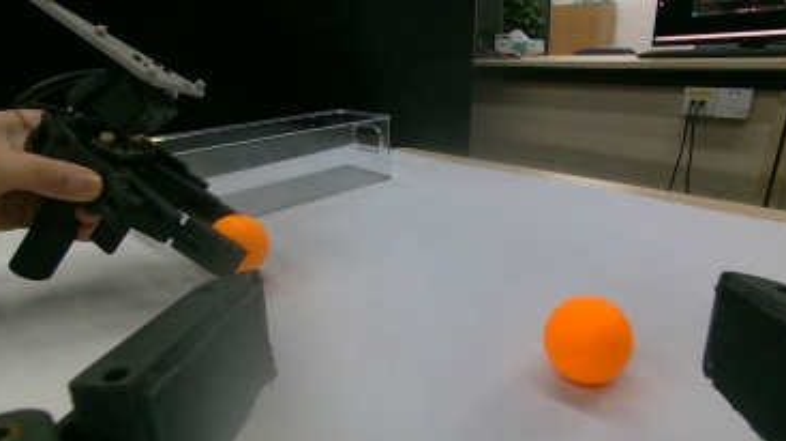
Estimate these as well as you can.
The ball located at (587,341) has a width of 3.8 centimetres.
